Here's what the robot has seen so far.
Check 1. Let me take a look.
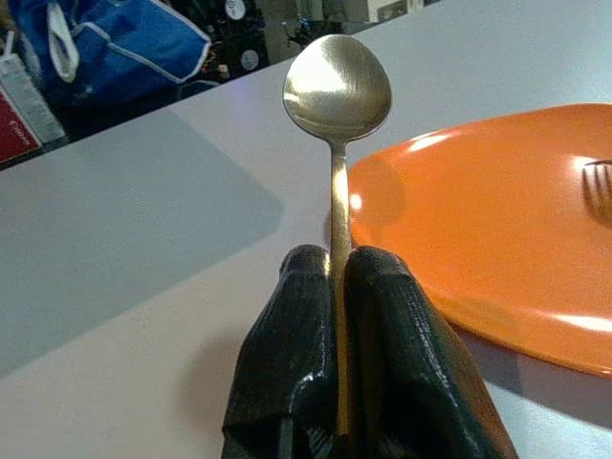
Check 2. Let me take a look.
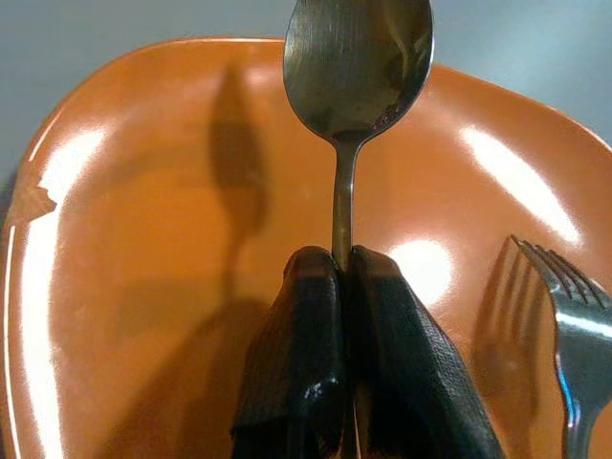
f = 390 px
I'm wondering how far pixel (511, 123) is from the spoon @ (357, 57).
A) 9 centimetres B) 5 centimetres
A
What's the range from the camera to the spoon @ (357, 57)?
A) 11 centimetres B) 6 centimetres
A
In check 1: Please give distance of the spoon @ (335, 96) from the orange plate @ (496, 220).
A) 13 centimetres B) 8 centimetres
A
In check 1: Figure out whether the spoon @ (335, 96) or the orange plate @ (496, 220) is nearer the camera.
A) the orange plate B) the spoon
B
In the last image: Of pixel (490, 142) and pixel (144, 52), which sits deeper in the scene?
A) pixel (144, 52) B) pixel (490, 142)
B
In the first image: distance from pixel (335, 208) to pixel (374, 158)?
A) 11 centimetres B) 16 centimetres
B
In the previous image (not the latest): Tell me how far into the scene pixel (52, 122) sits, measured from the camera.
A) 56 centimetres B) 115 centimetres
A
